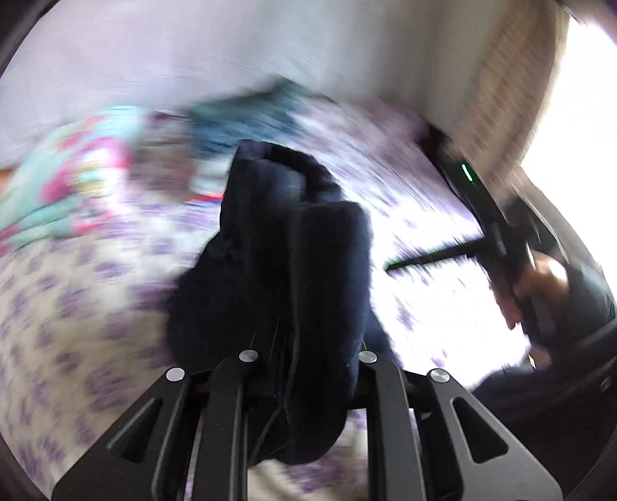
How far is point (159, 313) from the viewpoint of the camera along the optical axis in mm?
268

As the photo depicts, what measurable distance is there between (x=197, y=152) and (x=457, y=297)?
583 millimetres

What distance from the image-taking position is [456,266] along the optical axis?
1.571 feet

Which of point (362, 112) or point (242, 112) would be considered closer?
point (242, 112)

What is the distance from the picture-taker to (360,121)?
711 mm

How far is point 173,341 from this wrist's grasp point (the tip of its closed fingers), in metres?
0.211

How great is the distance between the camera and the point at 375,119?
74.1cm

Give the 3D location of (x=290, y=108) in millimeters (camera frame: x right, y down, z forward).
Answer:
(-30, -278, 394)

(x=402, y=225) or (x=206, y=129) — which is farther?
(x=402, y=225)

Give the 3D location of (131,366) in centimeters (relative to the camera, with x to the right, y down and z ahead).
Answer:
(-21.5, 13.8, 20.7)

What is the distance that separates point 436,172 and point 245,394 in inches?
37.07

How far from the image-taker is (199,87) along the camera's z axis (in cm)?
53.4

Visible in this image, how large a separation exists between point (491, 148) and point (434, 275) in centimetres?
53.1

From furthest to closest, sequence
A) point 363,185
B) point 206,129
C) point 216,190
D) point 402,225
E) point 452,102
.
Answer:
point 452,102 → point 363,185 → point 402,225 → point 216,190 → point 206,129

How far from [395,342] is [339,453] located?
181mm

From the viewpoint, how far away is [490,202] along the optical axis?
165 millimetres

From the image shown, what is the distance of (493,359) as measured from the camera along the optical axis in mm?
317

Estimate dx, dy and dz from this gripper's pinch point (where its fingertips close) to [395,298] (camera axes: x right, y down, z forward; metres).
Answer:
(0.149, 0.040, 0.245)

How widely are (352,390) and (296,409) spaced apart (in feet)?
0.086

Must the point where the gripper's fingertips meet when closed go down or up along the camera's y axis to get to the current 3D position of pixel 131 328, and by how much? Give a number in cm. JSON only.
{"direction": "down", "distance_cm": 6.4}

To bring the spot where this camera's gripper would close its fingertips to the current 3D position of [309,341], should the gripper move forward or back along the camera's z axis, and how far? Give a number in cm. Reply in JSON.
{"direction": "back", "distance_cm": 5.8}

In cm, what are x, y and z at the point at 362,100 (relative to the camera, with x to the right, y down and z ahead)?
(20.7, -56.9, 72.8)

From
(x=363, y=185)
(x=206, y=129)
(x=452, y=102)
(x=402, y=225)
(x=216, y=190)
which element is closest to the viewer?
(x=206, y=129)

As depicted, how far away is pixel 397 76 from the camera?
2.222 feet

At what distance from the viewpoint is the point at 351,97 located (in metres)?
0.707

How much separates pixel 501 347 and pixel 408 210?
1.370 feet
